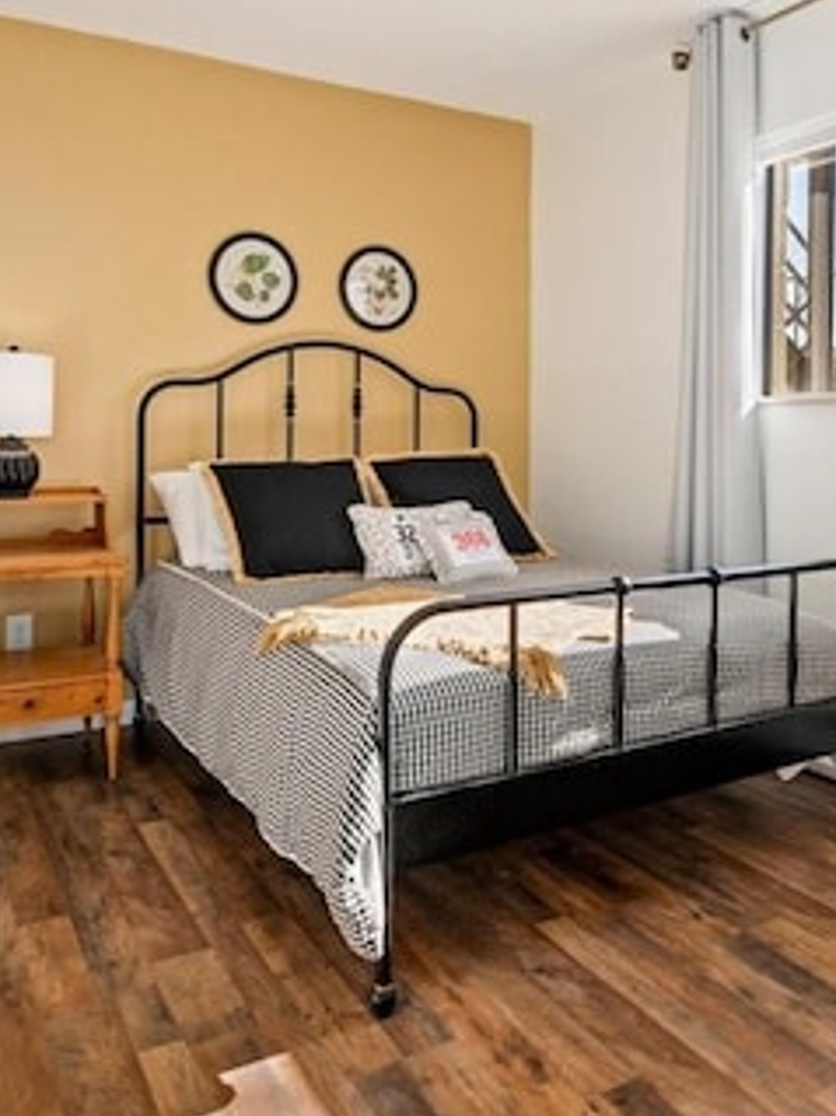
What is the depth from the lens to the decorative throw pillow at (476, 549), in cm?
329.7
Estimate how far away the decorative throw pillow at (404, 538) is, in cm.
334.6
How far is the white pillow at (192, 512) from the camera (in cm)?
346.1
